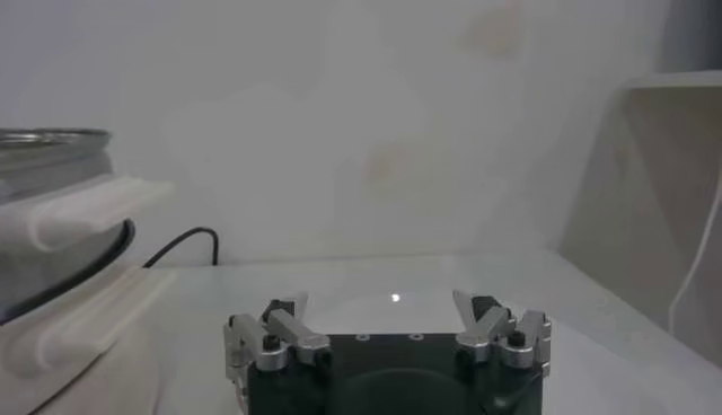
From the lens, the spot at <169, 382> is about 33.4cm away.
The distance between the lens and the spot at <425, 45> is 50.1cm.
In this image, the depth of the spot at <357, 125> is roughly 52.4cm.
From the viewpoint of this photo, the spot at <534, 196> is 58.1cm away.
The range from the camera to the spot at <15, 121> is 48.9cm.
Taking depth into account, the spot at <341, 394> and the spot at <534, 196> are 53.6cm apart.
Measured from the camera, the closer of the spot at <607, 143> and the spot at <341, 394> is the spot at <341, 394>.
